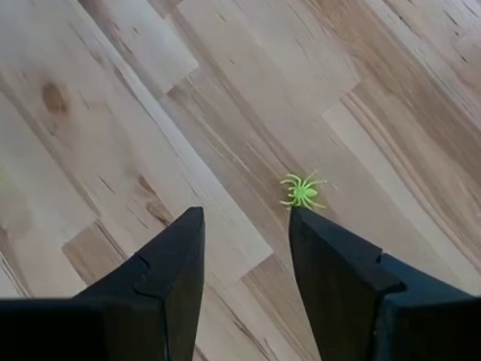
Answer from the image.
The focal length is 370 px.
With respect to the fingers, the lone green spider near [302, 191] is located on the right.
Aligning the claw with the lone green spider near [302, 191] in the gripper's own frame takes 0.051 metres right and 0.059 metres down.
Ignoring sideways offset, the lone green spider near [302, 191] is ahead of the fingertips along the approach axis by 0.145 metres.
